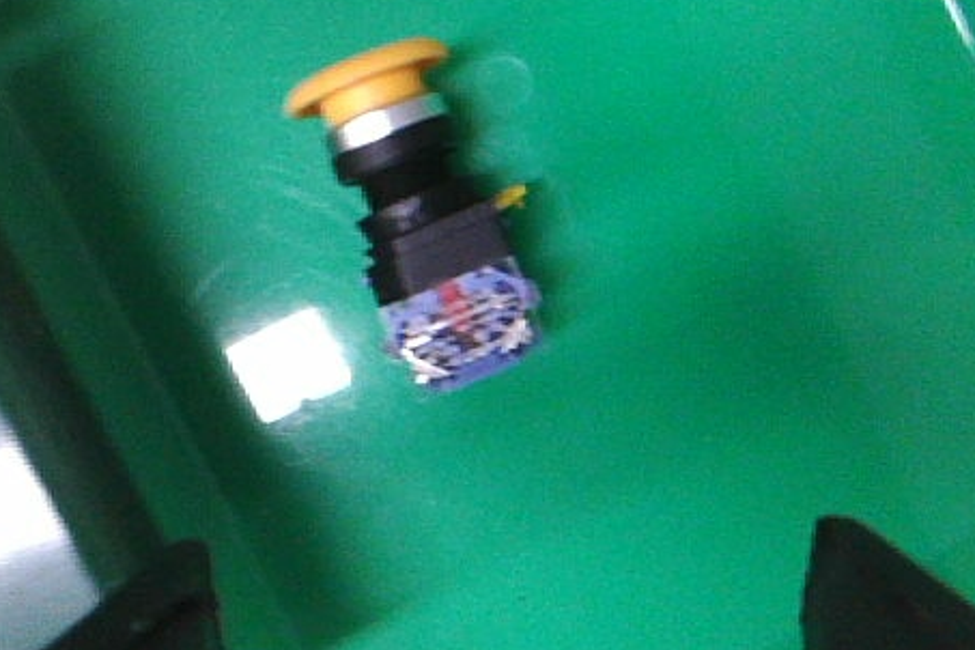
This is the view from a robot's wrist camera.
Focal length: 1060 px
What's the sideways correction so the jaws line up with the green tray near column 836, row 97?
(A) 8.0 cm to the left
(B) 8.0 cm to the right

(B)

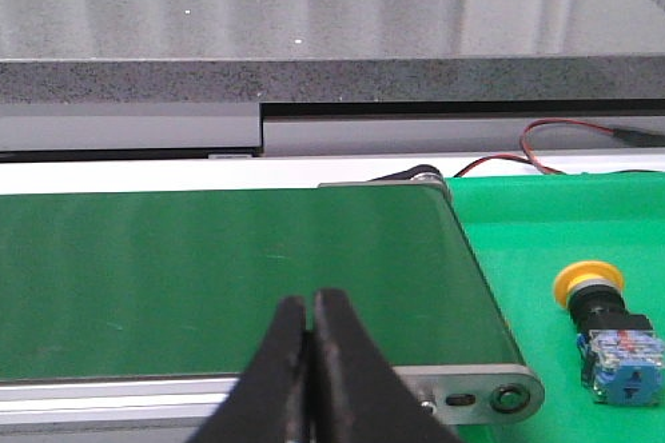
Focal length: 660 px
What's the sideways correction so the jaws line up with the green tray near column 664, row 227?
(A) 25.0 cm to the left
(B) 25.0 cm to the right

(B)

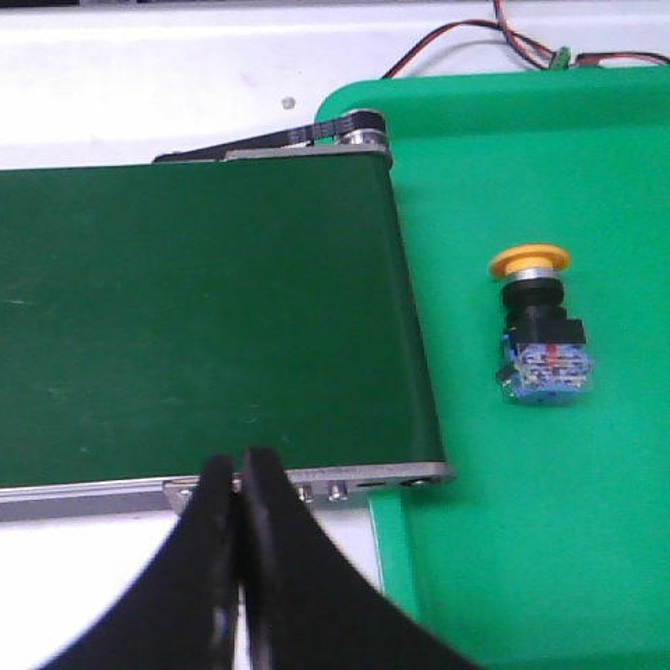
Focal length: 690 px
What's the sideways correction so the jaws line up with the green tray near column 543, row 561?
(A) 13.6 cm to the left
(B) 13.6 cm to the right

(B)

